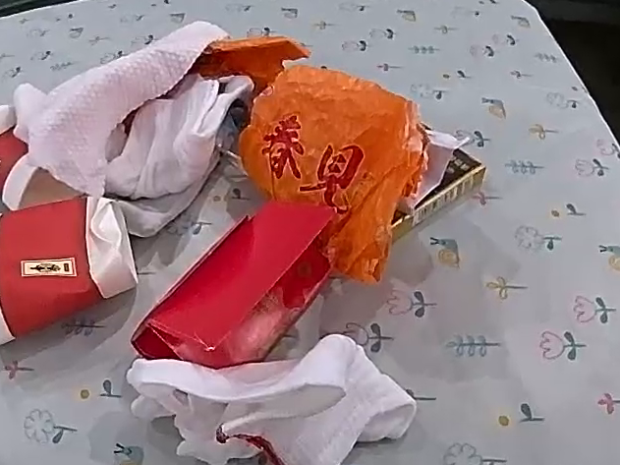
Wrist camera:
**Question:** What width must the gripper clear to close on the red box? No need to be exact.
**Answer:** The estimated width of the red box is 5 cm.

**Question:** What is the maximum extent of the red box? No need to be exact.
**Answer:** From one end to the other, the red box is roughly 9 cm.

**Question:** Which object has the greater depth, the orange plastic bag at (324, 136) or the red box?
**Answer:** When the orange plastic bag at (324, 136) and the red box are compared by camera distance, the farther is the orange plastic bag.

